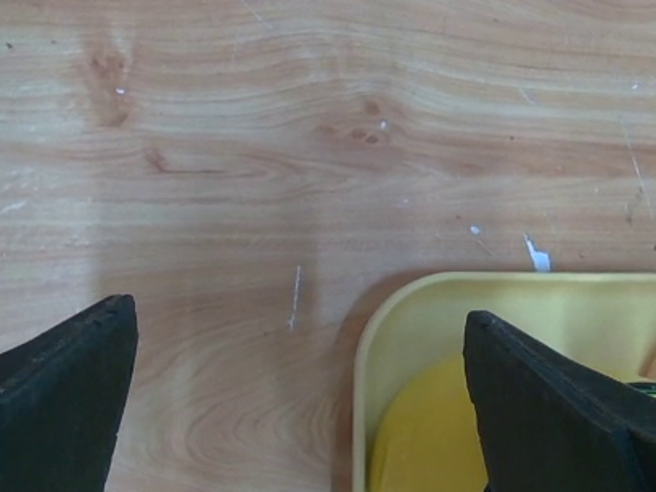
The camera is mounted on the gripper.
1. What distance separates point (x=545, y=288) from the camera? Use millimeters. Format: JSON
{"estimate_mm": 236}
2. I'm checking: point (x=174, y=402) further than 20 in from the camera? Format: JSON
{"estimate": false}
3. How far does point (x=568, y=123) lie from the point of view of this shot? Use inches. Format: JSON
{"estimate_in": 9.6}
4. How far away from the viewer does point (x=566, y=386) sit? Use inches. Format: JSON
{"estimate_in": 3.9}
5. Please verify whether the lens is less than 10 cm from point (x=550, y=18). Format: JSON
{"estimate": false}
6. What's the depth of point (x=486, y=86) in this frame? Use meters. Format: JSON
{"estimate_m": 0.236}
